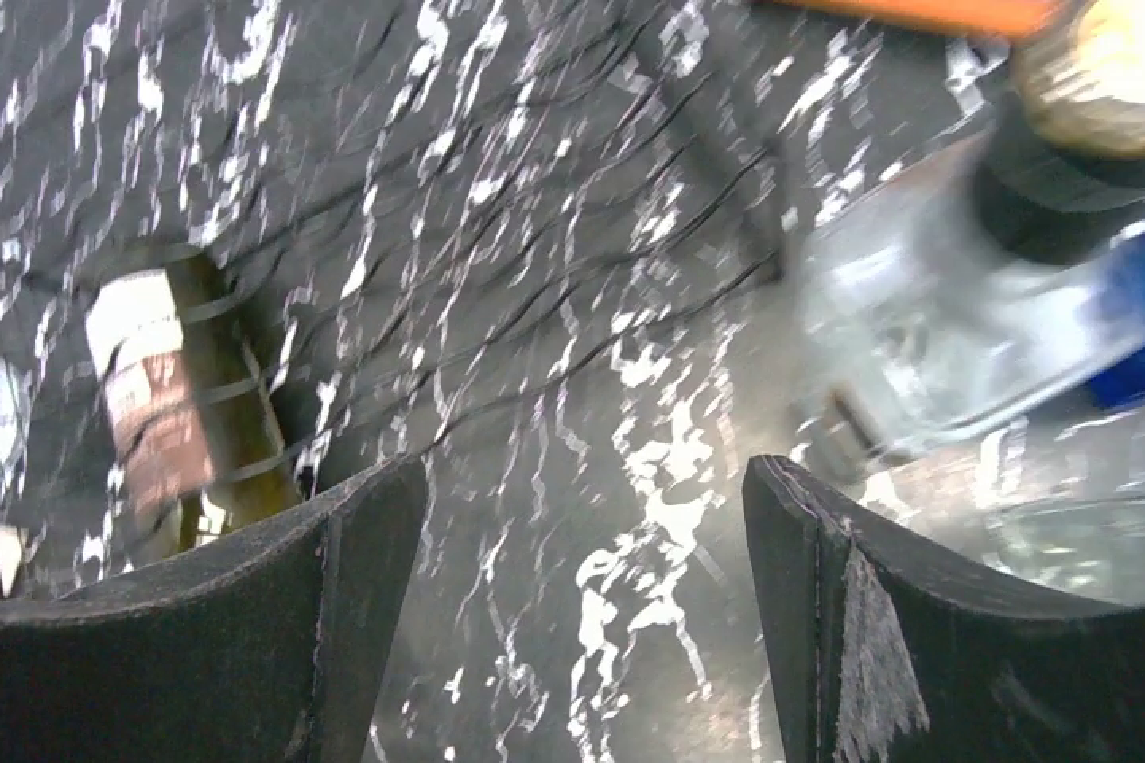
Q: How long do you think the brown label at (155, 414) is?
A: 7.6 centimeters
Q: How far is the bottle at (210, 484) from the brown label at (155, 414)?
A: 4.6 centimeters
